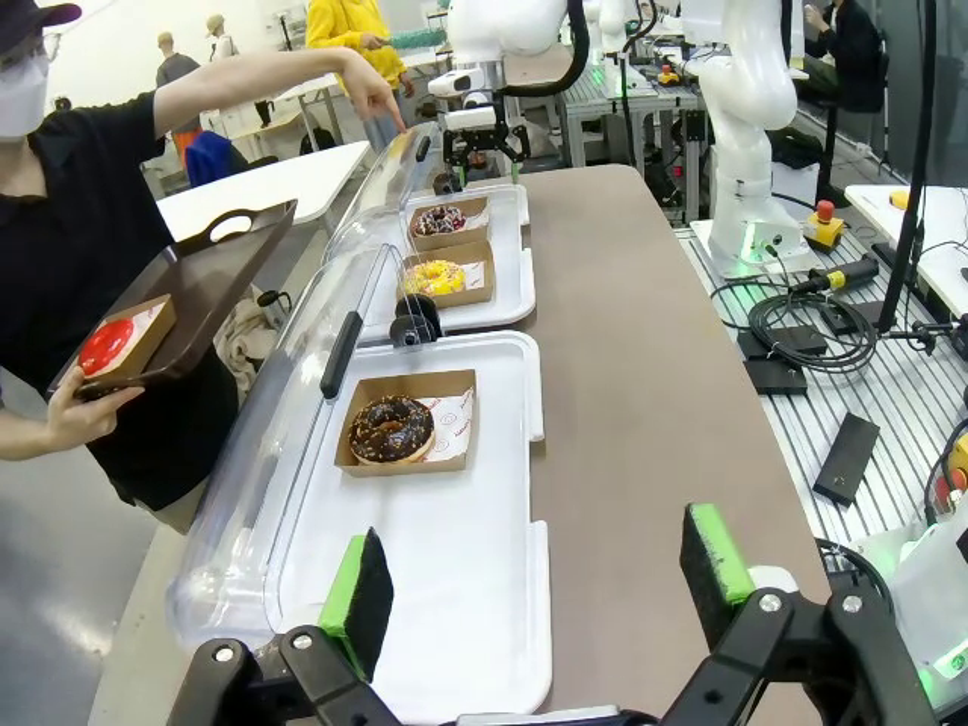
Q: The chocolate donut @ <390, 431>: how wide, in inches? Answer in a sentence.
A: The physical width of the chocolate donut @ <390, 431> comes out to 3.6 in.
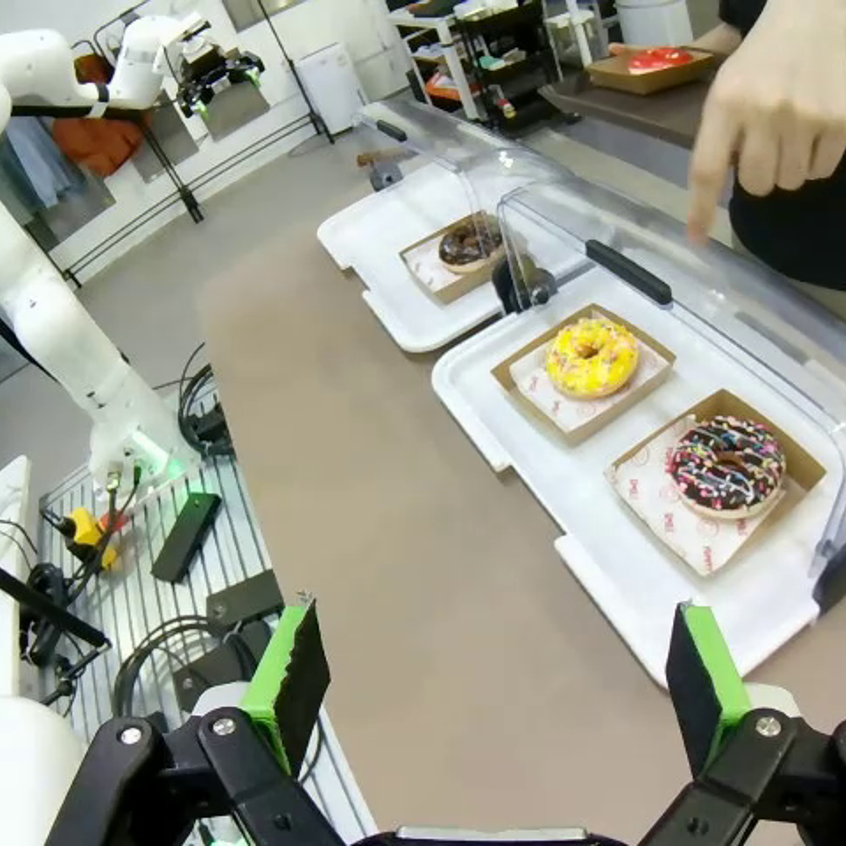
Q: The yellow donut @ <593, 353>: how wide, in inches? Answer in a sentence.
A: The physical width of the yellow donut @ <593, 353> comes out to 3.6 in.
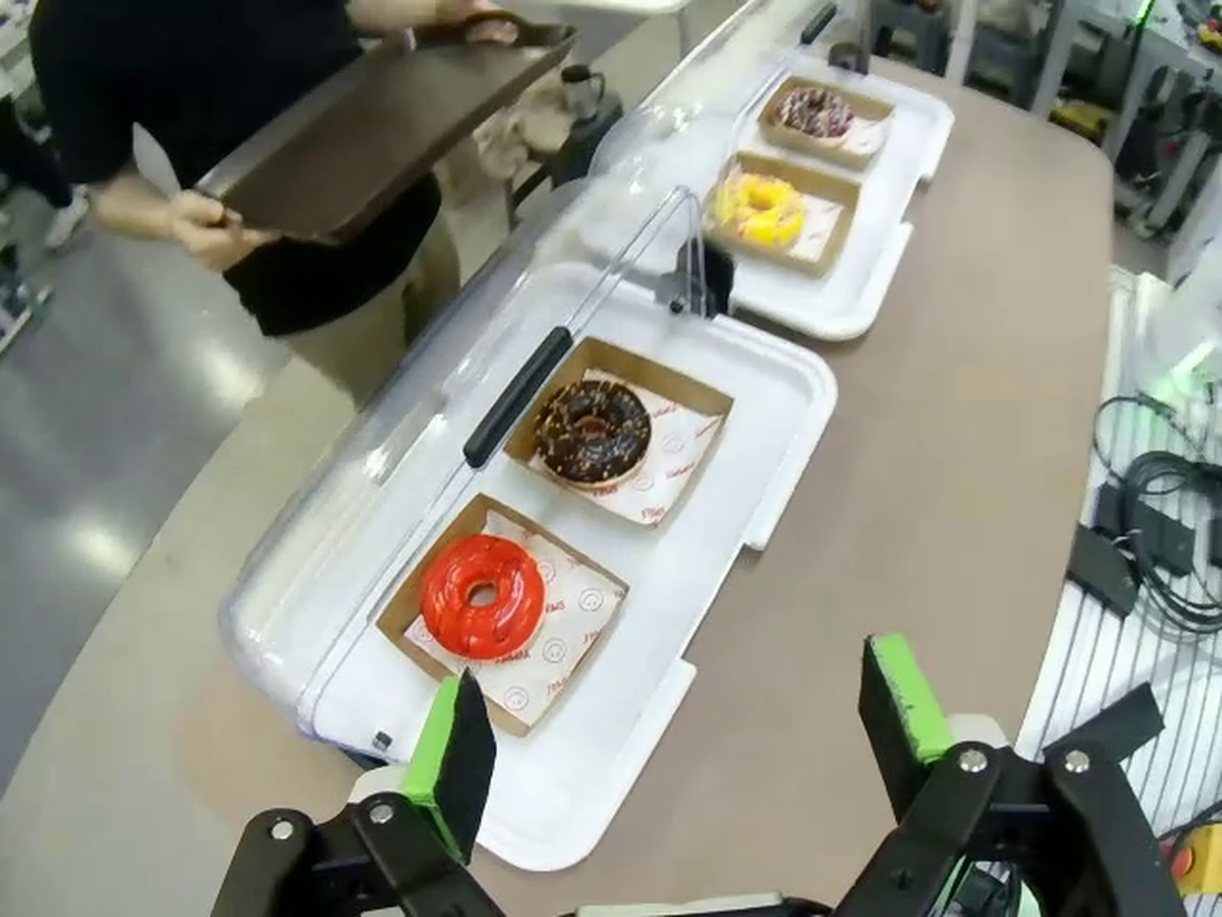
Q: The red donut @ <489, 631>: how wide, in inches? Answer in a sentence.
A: The physical width of the red donut @ <489, 631> comes out to 3.4 in.
